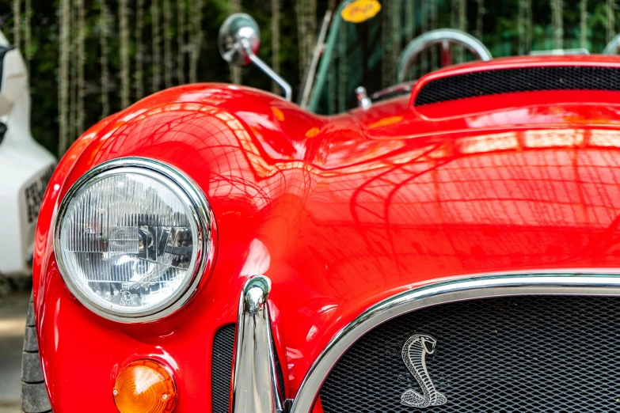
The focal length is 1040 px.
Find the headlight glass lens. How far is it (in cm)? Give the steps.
Position in the image: (129, 242)
Endpoints: (118, 169), (140, 315)
Size in pixels = √((140 − 118)² + (315 − 169)²) = 148 px
Real size ≈ 17.6 cm
Depth = focal length × real size ÷ size in pixels = 1040 × 17.6 ÷ 148 = 123.7 cm
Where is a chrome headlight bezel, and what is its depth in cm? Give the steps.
Position in the image: (196, 217)
Endpoints: (139, 321), (152, 160)
Size in pixels = √((152 − 139)² + (321 − 160)²) = 162 px
Real size ≈ 19.3 cm
Depth = focal length × real size ÷ size in pixels = 1040 × 19.3 ÷ 162 = 123.9 cm
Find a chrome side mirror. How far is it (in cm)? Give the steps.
Position in the image: (246, 47)
Endpoints: (224, 20), (290, 100)
Size in pixels = √((290 − 224)² + (100 − 20)²) = 104 px
Real size ≈ 19.5 cm
Depth = focal length × real size ÷ size in pixels = 1040 × 19.5 ÷ 104 = 195.0 cm
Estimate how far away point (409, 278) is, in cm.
119.1
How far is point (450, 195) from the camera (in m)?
1.24
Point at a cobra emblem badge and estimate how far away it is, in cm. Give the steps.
Position in the image: (420, 373)
Endpoints: (416, 334), (424, 407)
Size in pixels = √((424 − 416)² + (407 − 334)²) = 73 px
Real size ≈ 8.5 cm
Depth = focal length × real size ÷ size in pixels = 1040 × 8.5 ÷ 73 = 121.1 cm
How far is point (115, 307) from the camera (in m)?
1.23
